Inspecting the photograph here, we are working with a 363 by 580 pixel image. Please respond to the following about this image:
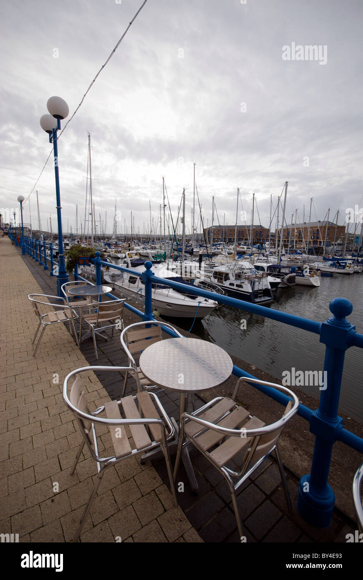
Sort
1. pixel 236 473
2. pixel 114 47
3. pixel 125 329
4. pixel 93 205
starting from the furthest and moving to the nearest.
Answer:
pixel 93 205 > pixel 114 47 > pixel 125 329 > pixel 236 473

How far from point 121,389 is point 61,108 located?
19.7ft

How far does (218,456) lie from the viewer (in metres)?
1.50

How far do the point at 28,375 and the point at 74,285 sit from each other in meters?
2.68

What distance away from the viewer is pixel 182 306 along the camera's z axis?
39.2ft

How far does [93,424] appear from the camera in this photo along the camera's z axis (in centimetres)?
191

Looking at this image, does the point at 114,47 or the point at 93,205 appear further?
the point at 93,205

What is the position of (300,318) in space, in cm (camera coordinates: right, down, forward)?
(86, 20, 172)

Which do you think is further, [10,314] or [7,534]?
[10,314]

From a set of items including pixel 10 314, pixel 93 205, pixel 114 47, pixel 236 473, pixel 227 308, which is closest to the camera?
pixel 236 473

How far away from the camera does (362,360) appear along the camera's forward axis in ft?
36.0

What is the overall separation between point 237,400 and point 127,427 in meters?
1.24

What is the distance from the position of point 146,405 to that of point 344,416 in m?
2.27

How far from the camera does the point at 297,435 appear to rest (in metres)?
2.19

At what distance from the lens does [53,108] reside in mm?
5176

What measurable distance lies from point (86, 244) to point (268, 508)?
36.3m

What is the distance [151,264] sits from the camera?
341cm

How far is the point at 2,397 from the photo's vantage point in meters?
2.71

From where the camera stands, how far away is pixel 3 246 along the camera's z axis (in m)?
25.5

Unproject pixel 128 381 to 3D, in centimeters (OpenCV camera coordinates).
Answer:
(-66, 114, 296)

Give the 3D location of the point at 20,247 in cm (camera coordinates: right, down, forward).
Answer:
(-1800, -473, 2655)

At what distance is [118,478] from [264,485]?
1115 mm

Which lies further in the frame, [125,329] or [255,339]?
[255,339]
